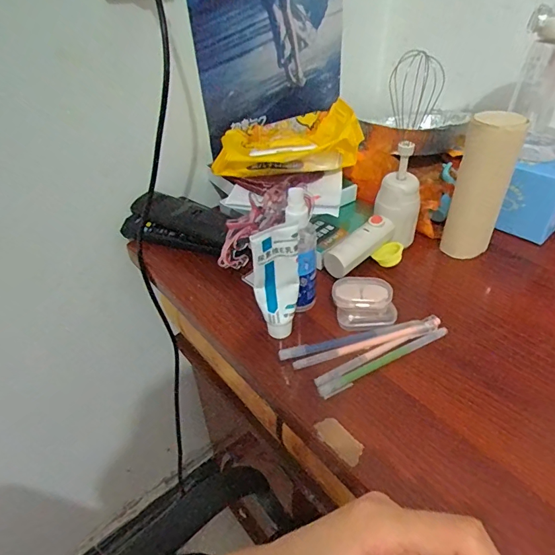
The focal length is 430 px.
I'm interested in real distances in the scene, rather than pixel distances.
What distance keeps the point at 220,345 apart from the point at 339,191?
0.253 metres

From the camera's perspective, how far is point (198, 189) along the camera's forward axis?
0.669 metres

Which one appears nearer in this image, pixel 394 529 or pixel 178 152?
pixel 394 529

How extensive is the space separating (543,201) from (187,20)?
492 mm

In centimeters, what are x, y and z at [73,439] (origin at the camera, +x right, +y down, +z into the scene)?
(-37.7, 29.9, 79.3)

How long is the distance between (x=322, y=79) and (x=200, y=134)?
247mm

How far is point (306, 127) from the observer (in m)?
0.634

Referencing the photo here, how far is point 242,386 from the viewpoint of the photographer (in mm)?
530

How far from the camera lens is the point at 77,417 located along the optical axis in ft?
2.555

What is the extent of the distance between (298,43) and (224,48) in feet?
0.456

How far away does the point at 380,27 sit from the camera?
744 millimetres

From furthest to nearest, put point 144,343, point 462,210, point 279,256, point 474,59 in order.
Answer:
point 144,343
point 474,59
point 462,210
point 279,256

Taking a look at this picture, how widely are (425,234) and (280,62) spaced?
0.341 metres

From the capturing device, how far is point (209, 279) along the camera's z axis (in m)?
0.543

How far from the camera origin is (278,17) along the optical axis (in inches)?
23.89

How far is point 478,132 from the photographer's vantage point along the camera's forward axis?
0.451 metres

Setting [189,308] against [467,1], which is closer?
[189,308]

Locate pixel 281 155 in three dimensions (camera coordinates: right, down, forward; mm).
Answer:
(5, -163, 572)

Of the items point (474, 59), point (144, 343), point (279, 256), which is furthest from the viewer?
point (144, 343)

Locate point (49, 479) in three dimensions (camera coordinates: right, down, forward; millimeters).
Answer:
(-414, 367, 778)

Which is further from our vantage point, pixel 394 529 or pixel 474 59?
pixel 474 59

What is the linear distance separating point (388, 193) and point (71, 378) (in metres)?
0.600

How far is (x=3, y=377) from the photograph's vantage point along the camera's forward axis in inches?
25.42
